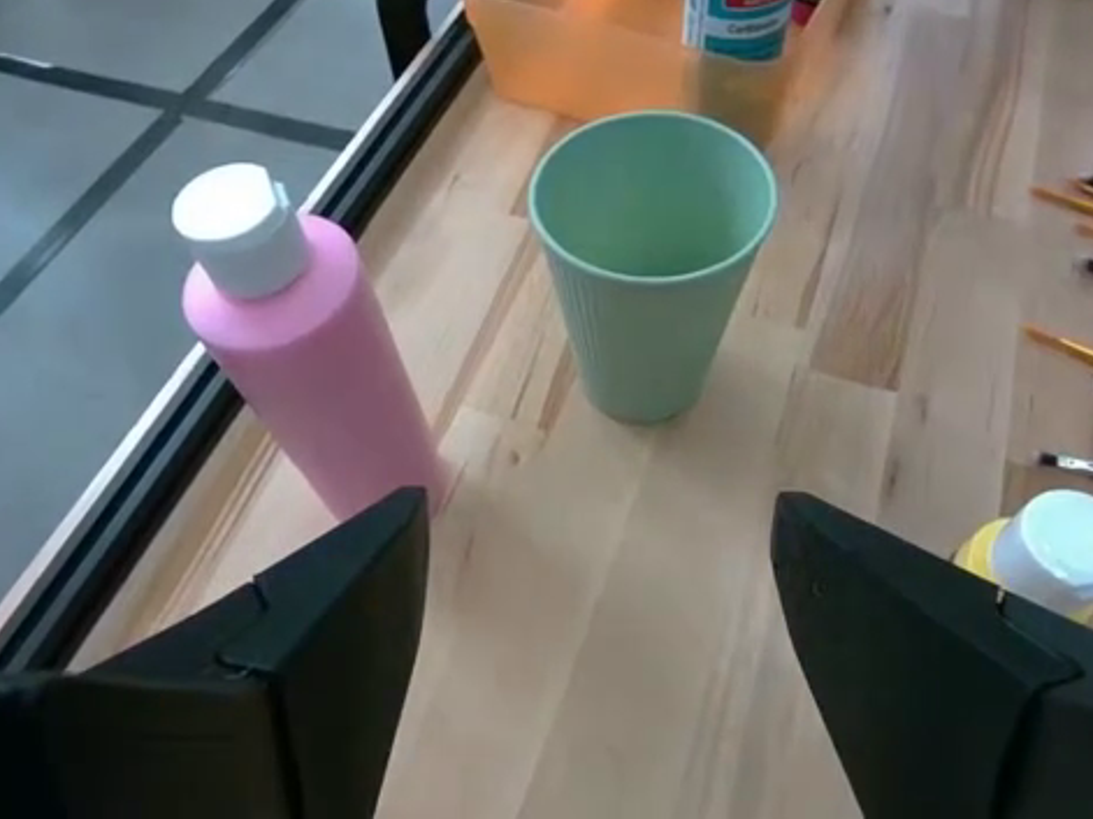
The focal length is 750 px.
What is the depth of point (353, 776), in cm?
7.7
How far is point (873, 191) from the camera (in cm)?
39.0
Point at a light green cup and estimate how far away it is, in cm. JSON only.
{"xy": [653, 200], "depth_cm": 29.7}
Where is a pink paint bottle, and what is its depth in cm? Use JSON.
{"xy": [281, 307], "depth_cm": 20.0}
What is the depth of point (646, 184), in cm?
29.2
